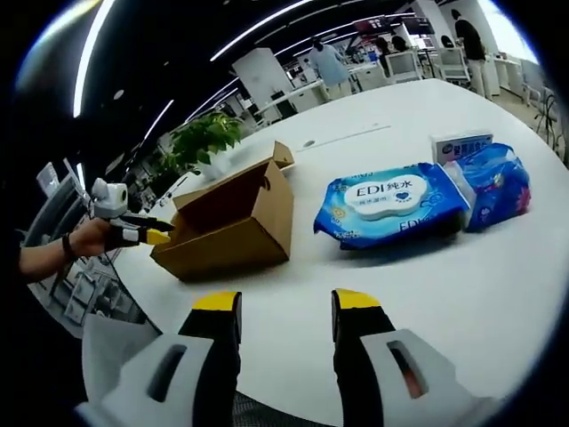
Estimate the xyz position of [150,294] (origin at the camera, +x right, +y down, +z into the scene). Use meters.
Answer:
(-0.365, 0.230, 0.373)

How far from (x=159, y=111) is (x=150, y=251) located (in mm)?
5576

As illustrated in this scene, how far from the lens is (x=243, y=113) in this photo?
17.190 ft

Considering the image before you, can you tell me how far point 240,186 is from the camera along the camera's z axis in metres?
0.368

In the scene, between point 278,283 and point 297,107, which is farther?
point 297,107

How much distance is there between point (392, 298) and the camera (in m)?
0.149

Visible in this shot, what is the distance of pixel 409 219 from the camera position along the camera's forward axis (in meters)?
0.157

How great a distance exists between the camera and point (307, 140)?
580 millimetres

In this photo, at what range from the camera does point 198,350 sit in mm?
49

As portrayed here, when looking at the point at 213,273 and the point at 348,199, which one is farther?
the point at 213,273

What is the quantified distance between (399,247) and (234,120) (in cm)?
82.9

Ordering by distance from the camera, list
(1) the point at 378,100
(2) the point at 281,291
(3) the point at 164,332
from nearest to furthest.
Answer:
(2) the point at 281,291
(3) the point at 164,332
(1) the point at 378,100

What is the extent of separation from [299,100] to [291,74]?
114.66 inches

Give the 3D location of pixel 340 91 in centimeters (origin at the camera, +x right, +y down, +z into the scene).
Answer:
(80.3, -171.3, 222.5)

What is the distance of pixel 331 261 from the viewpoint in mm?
222

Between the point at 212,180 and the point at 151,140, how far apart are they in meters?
5.893

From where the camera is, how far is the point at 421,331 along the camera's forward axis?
0.354 feet

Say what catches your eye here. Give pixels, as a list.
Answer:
- small white carton (459, 144)
